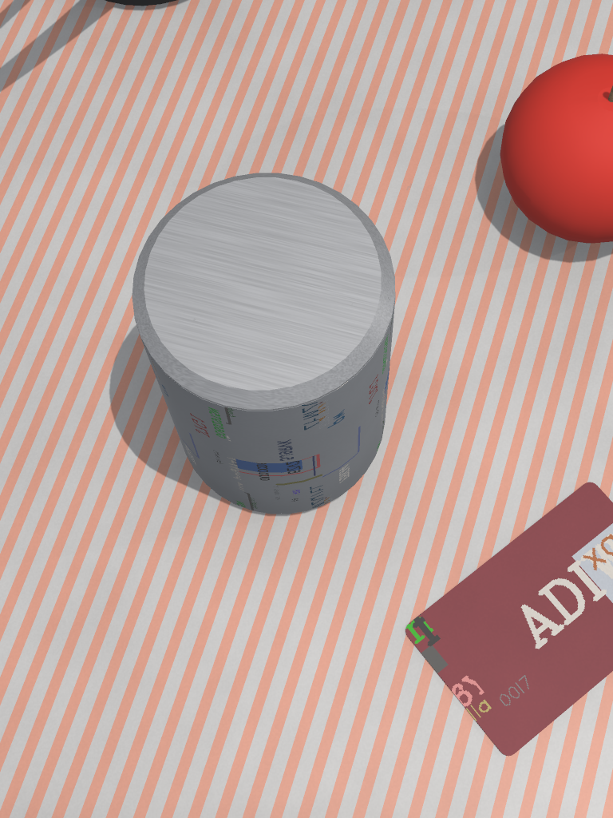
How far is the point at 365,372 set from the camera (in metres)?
0.335

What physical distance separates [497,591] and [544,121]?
0.530 ft

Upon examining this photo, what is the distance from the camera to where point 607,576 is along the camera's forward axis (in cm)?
41.2

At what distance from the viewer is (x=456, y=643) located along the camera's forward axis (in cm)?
40.6

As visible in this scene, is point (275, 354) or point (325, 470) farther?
point (325, 470)

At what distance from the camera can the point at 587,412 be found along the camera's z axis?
435 mm

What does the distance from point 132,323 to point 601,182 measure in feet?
0.581

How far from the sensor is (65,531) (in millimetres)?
425

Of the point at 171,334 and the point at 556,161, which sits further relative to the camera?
the point at 556,161

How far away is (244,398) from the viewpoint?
0.324m

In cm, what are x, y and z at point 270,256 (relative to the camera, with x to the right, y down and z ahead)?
(-1.0, -4.3, 33.7)

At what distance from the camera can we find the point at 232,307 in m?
0.332

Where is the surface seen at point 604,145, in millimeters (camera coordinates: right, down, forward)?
(100, -89, 406)

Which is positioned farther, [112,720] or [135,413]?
[135,413]

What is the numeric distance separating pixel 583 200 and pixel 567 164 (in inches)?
0.54

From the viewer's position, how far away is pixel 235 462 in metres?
0.373

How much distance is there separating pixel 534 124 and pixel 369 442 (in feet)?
0.411
